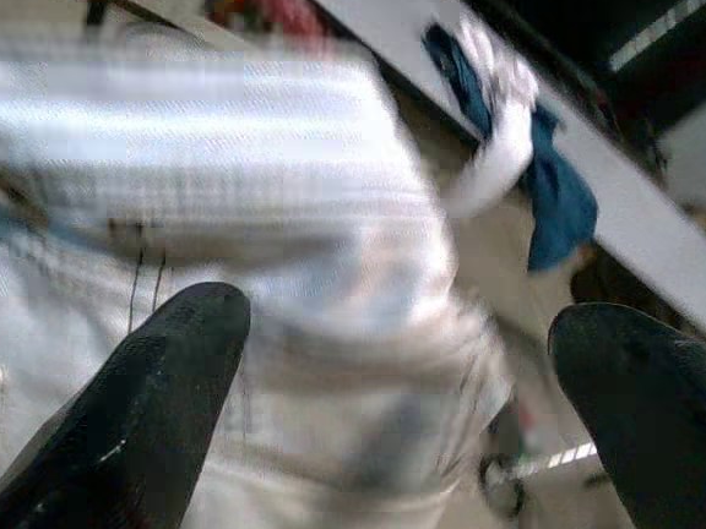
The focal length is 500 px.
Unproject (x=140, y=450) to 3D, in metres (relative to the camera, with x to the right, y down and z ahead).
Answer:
(-0.026, 0.023, 0.060)

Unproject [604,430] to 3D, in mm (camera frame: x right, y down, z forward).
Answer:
(44, 29, 85)

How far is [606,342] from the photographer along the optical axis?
8.4 centimetres

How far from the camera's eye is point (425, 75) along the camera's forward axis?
0.798 metres

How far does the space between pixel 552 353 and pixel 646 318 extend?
0.090 ft

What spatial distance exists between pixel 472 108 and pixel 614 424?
0.768 m

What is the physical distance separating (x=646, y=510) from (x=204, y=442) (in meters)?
0.070

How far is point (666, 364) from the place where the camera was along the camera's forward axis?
0.233 feet

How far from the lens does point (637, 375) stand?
0.075 m

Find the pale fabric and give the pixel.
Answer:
(277,228)

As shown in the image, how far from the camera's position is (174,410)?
0.225 feet

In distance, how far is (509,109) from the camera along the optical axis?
2.620 feet

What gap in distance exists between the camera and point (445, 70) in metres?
0.845

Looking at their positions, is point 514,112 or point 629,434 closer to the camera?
point 629,434

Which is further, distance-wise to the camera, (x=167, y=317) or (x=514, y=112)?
(x=514, y=112)

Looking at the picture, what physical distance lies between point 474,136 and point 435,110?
0.255 feet

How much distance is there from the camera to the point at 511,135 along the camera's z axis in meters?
0.775

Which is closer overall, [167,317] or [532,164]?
[167,317]
